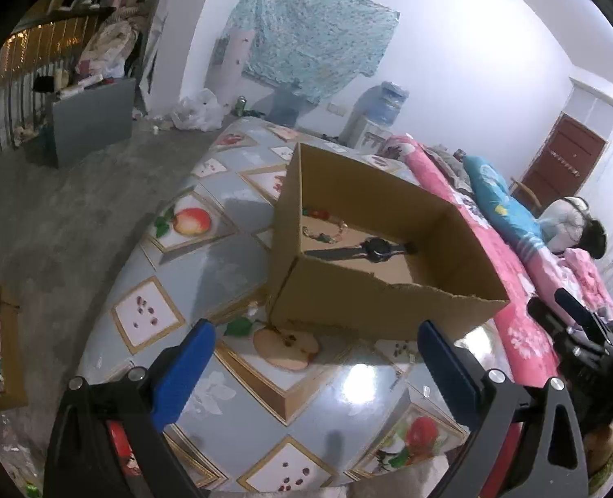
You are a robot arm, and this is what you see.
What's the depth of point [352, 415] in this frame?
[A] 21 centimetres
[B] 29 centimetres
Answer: A
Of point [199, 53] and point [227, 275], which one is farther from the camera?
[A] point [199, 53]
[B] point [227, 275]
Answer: A
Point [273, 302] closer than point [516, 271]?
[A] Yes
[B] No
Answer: A
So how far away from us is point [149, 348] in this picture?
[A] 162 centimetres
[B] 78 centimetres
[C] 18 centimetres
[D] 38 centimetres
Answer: C
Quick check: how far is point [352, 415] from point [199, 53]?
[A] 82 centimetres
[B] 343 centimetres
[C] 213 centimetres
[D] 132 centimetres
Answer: C
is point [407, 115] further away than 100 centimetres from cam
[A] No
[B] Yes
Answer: B
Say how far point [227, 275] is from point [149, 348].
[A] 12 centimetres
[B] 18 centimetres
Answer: A
